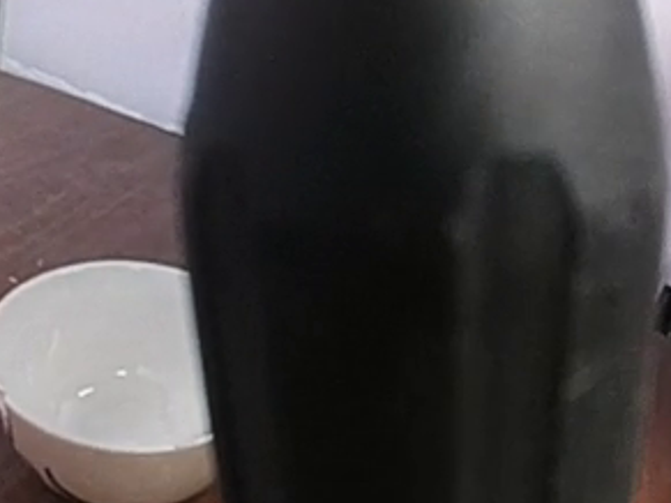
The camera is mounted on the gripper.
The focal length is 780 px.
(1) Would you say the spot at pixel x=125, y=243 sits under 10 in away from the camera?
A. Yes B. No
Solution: B.
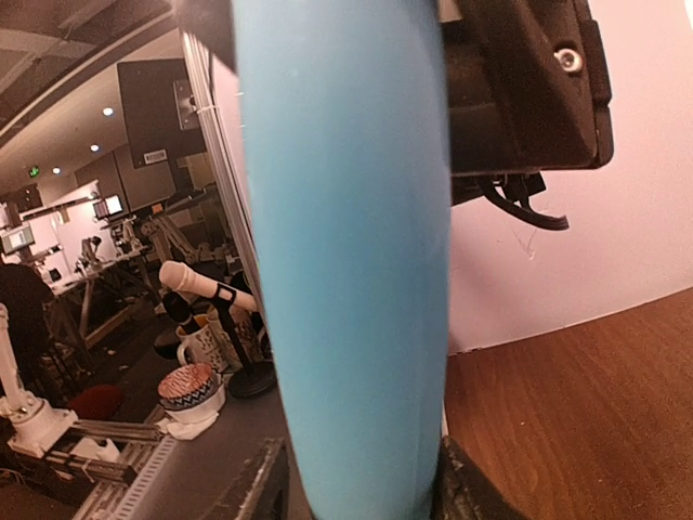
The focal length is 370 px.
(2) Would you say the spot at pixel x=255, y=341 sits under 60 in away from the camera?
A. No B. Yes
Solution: B.
